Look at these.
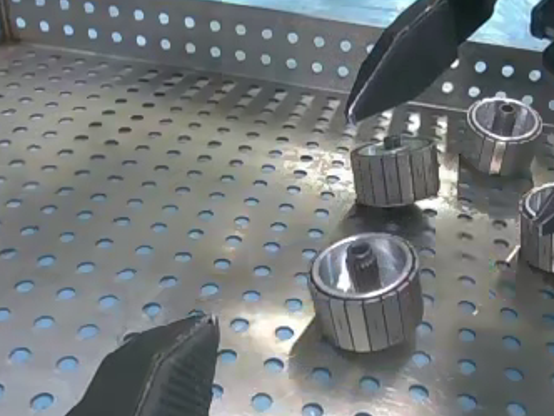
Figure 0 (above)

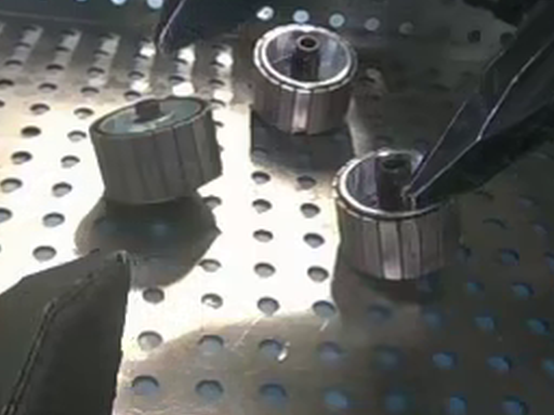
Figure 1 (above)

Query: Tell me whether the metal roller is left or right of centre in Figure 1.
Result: Left.
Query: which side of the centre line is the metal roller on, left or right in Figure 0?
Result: Right.
